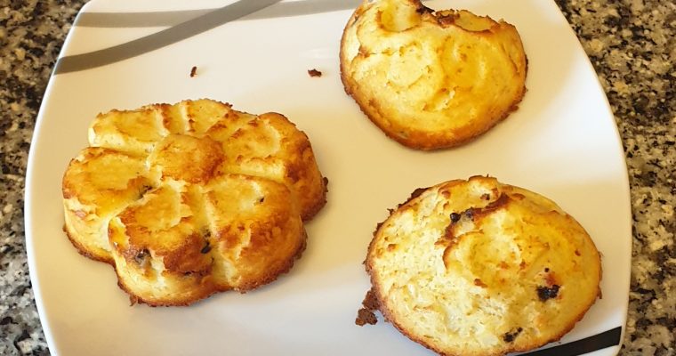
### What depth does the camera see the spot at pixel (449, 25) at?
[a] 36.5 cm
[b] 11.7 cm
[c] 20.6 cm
a

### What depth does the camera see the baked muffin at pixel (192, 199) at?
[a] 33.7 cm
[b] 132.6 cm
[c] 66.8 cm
a

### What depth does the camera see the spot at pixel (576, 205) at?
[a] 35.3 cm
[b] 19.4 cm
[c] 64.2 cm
a

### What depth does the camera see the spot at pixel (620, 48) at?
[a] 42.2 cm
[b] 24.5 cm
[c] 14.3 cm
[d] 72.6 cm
a

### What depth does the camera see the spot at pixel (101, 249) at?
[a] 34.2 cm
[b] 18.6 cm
a

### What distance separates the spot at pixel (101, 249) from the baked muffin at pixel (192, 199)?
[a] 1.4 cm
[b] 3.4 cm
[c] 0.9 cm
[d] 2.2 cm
b

